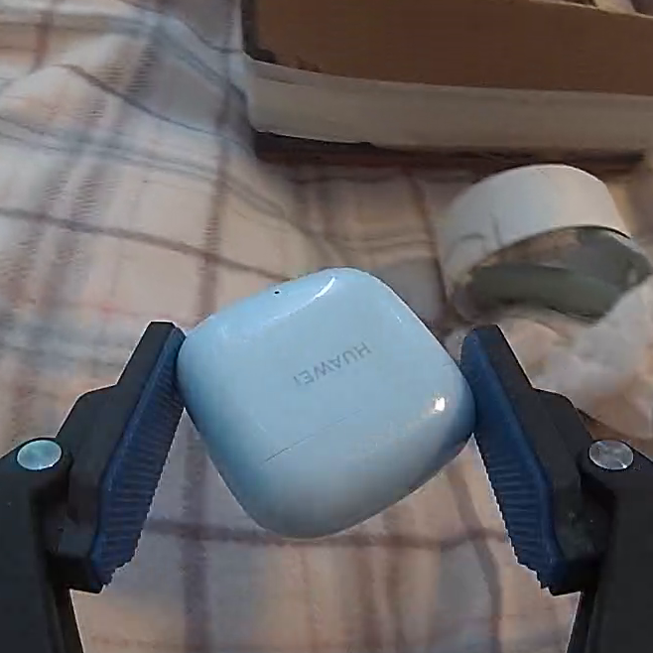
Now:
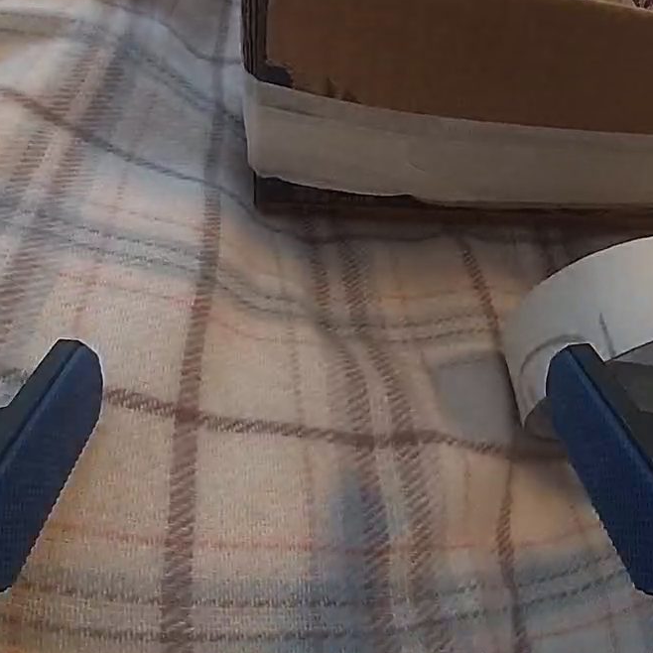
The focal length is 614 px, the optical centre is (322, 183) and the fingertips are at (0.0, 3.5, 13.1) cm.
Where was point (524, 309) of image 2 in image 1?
[447, 221]
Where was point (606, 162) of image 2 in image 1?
[521, 114]
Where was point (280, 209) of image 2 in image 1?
[275, 157]
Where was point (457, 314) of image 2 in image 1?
[403, 230]
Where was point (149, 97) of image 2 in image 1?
[176, 74]
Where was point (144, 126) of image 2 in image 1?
[173, 94]
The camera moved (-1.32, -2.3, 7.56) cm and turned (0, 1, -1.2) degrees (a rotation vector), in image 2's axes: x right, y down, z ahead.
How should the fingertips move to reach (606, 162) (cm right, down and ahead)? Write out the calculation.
Same point in image 1: (521, 114)
Lens distortion: too large to triangulate
Depth ≈ 19.8 cm
Right of the camera ≈ 10.0 cm
Down from the camera ≈ -0.7 cm
Offset = (right, down, depth) − fingertips = (10.0, -0.7, 19.8) − (0.0, 3.5, 13.1) = (10.0, -4.2, 6.7) cm
Between the fingers? no
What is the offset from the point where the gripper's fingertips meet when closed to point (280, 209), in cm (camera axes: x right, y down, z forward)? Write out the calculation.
Same point in image 1: (275, 157)
Lens distortion: small
Without the rotation = (275, 157) rotated by (0, -1, 1.2) degrees = (265, 156)
Shift in y = 156 − 209 = -53 px
Pixels from centre = 156 − 183 = -27 px
Depth = (focal length × move down − pixels from centre × move ahead) ÷ shift = (614 × (-2.3) − (-27) × 7.56) ÷ (-53) = (-1412.2 − (-204.12)) ÷ (-53) = -1208.08 ÷ (-53) = 22.8 cm
Right of the camera = (x − centre x) × depth ÷ focal length = (280 − 322) × 22.8 ÷ 614 = -1.6 cm
Down from the camera = (y − centre y) × depth ÷ focal length = (209 − 183) × 22.8 ÷ 614 = 1.0 cm
Offset = (right, down, depth) − fingertips = (-1.6, 1.0, 22.8) − (0.0, 3.5, 13.1) = (-1.6, -2.5, 9.7) cm
Between the fingers? no
